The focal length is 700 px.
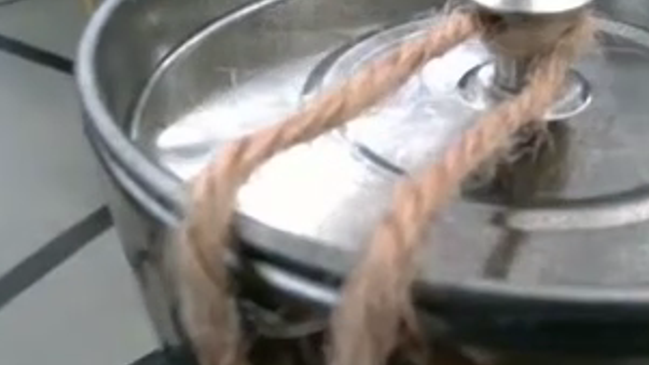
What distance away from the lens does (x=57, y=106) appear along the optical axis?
2.10 m

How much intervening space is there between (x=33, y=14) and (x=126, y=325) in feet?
4.87

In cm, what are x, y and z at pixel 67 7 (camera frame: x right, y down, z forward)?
(-86.6, -59.4, 260.7)

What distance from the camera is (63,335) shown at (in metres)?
1.44

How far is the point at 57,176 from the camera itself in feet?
6.07

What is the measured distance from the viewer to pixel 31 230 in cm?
169.4

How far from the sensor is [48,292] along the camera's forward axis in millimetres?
1536

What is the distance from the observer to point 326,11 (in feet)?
0.45

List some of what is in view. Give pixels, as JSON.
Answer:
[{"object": "silvery tin", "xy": [537, 160]}]

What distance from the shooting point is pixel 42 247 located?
164.8 centimetres

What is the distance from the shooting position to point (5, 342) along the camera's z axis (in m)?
1.43

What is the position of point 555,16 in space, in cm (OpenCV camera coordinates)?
(3.1, -2.3, 9.3)
